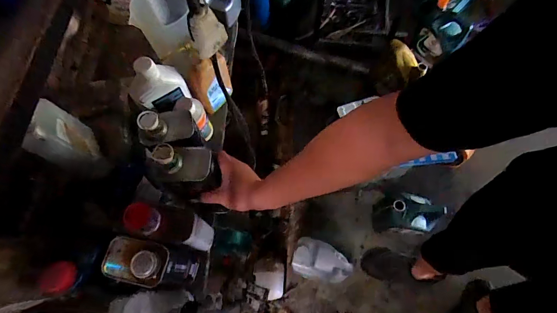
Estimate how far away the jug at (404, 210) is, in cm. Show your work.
Edge pixels: (371, 211), (447, 212)
Real span ≈ 28.4 cm
Apparent span = sqrt((447 - 371)^2 + (212 - 211)^2) = 76 px
Focal length ≈ 320 px
Distance = focal length * real span / apparent span = 320 * 28.4 / 76 = 119.6 cm
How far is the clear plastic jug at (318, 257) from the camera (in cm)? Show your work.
Edge pixels: (293, 253), (353, 270)
Real span ≈ 20.6 cm
Apparent span = sqrt((353 - 293)^2 + (270 - 253)^2) = 62 px
Distance = focal length * real span / apparent span = 320 * 20.6 / 62 = 106.3 cm
